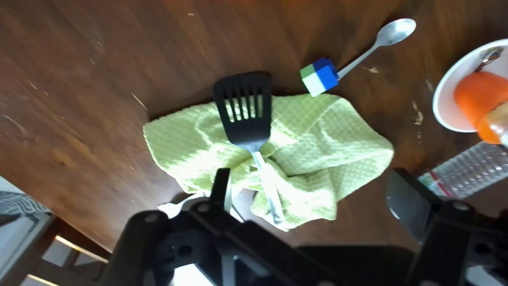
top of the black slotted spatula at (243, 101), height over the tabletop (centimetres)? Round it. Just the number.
5

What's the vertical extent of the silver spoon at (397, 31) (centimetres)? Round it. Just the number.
2

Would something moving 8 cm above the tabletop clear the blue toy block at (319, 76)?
Yes

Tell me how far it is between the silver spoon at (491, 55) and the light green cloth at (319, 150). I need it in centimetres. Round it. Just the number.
26

